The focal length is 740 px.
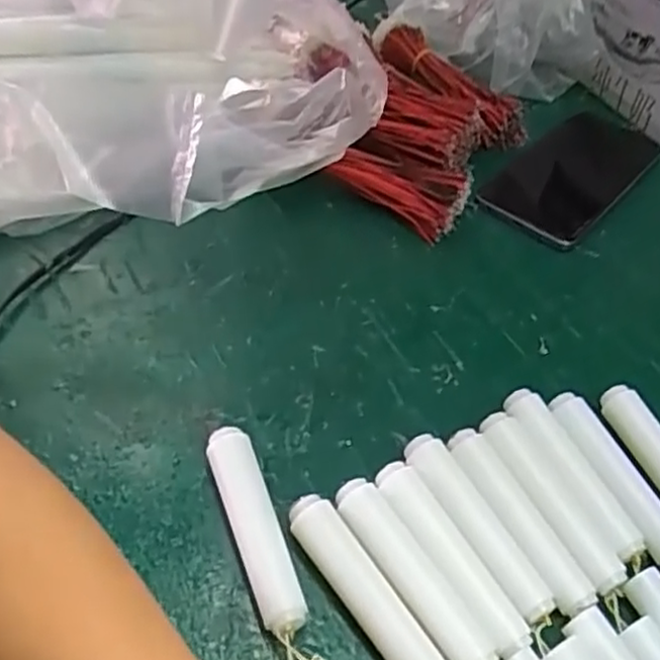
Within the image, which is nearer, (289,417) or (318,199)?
(289,417)

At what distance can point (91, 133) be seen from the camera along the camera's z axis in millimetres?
358

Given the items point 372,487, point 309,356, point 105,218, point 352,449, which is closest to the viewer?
point 372,487

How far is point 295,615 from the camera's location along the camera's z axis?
0.913ft

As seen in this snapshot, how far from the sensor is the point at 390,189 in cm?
44.8

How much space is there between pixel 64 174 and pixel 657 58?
0.41 metres

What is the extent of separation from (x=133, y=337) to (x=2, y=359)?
0.208 ft

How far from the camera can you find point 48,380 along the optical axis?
0.36 metres

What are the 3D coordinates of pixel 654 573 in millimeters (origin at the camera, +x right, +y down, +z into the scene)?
(133, 100, 298)

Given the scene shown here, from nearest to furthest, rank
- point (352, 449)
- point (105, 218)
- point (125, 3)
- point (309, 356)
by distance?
point (352, 449) → point (309, 356) → point (105, 218) → point (125, 3)

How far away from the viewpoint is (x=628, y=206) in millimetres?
481

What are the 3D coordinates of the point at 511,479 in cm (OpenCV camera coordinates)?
(8.0, 6.6, 32.3)

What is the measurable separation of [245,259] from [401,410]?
0.433 ft

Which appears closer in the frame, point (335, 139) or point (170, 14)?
point (335, 139)

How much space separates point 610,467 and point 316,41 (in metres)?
0.34

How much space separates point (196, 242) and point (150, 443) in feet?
0.47

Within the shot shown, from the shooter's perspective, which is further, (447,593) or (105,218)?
(105,218)

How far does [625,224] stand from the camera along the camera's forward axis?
46.9 centimetres

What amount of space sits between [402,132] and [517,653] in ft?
1.05

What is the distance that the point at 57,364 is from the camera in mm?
373

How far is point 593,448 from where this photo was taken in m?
0.34

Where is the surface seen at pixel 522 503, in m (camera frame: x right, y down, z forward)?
(0.083, 0.075, 0.314)

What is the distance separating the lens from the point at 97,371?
0.37m
